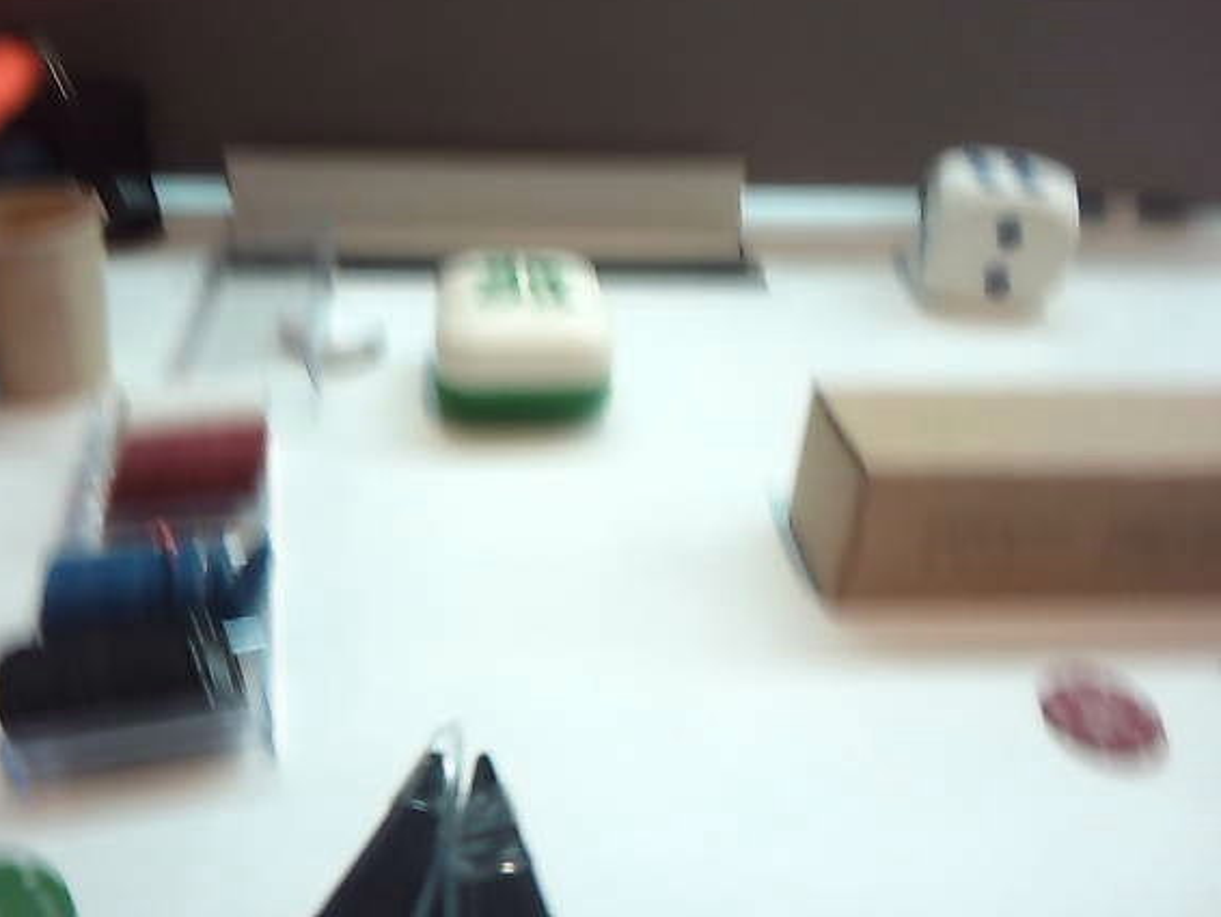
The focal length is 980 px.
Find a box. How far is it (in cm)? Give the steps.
Position in the image: (930, 495)
Edges: (1005, 391), (1005, 594)
Span in pixels = 594 - 391 = 203 px
Real span ≈ 7.9 cm
Distance = focal length · real span / span in pixels = 980 · 7.9 / 203 = 38.1 cm
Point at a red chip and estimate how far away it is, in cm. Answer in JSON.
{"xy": [1088, 706], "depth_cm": 33.5}
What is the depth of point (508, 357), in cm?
45.3
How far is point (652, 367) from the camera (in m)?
0.543
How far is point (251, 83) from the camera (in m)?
0.690
